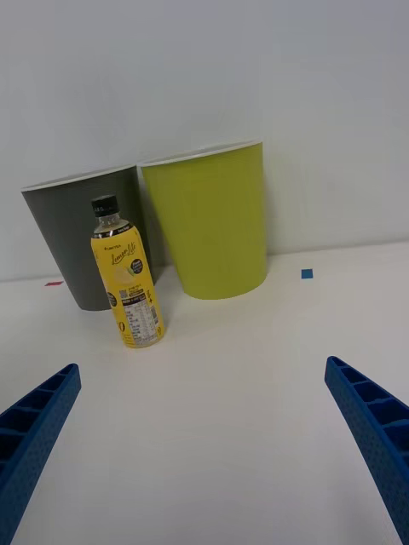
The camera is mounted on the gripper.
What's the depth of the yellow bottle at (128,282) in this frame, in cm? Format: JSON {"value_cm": 42.6}
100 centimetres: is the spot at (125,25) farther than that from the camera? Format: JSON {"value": false}
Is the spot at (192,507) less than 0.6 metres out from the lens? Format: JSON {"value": true}
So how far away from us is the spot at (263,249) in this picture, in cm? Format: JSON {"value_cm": 57.5}
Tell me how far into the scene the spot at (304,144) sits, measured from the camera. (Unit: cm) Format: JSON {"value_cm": 59.4}
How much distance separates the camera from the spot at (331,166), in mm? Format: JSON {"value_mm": 602}
